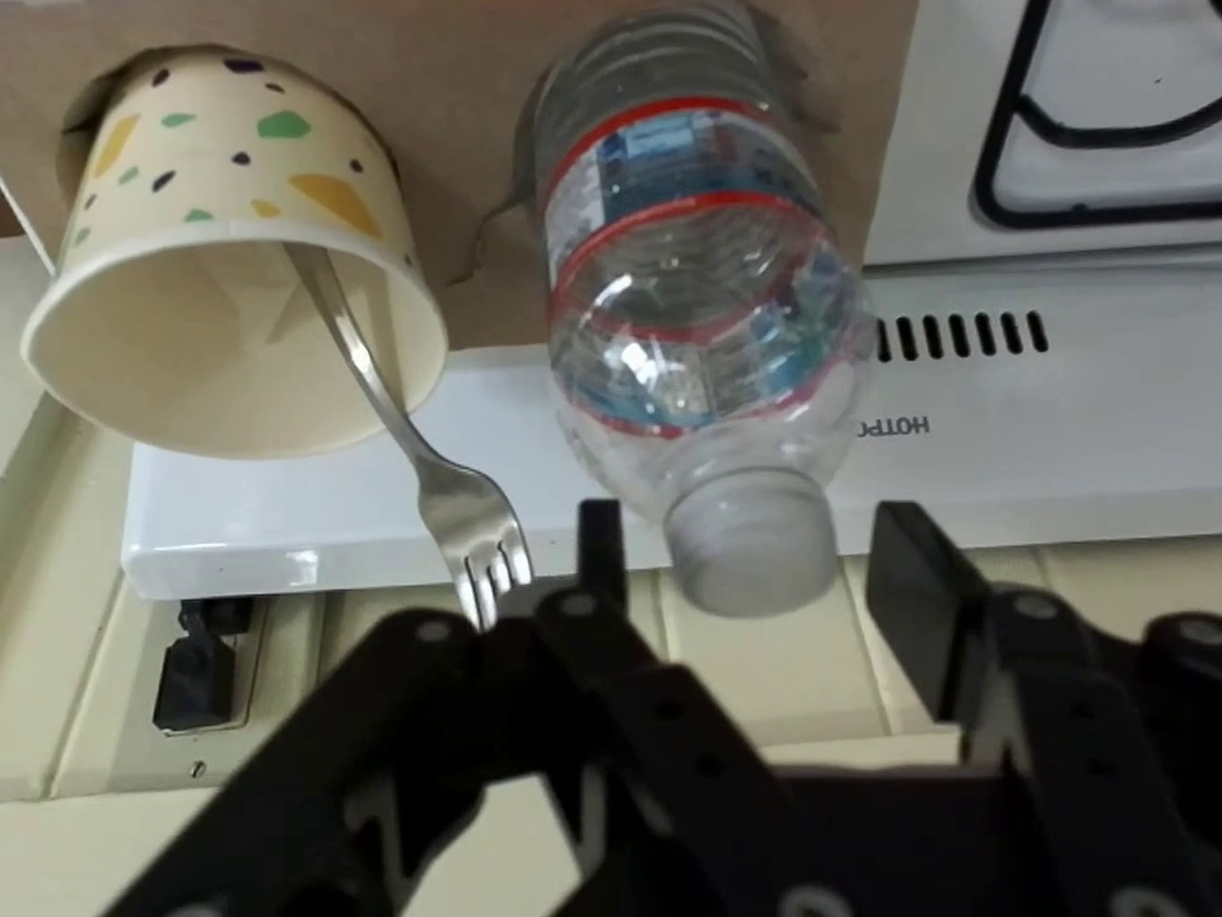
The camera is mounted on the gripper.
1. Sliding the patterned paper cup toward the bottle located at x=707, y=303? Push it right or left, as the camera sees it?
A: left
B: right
B
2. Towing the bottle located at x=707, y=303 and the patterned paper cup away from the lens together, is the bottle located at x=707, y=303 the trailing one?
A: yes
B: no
A
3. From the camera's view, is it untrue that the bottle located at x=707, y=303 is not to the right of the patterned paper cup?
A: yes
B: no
A
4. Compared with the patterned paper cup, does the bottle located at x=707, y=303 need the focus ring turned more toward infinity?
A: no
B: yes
A
